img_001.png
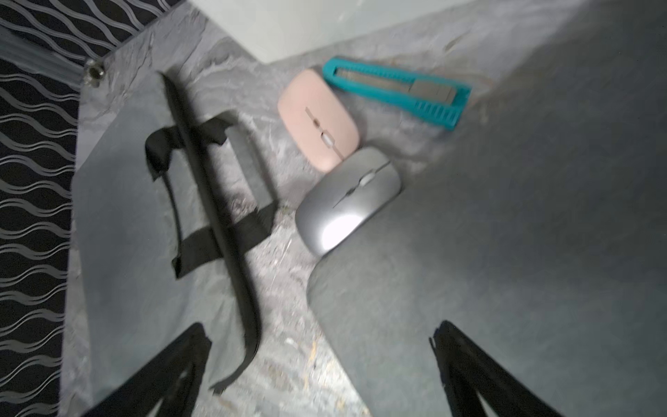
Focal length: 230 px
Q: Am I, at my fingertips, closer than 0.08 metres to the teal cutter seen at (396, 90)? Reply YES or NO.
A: NO
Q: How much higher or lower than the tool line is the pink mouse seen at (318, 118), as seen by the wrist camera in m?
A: up 0.060 metres
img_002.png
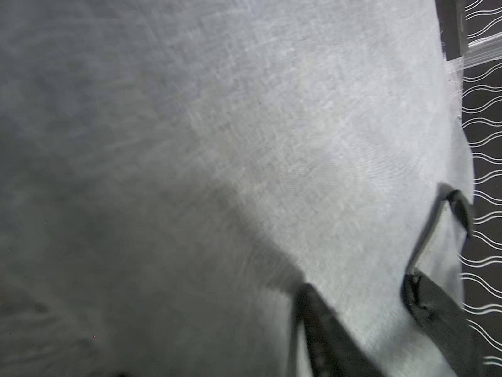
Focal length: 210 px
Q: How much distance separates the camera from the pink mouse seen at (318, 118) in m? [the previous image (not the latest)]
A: approximately 0.215 metres
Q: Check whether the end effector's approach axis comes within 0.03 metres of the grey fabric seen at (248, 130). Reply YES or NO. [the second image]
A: NO
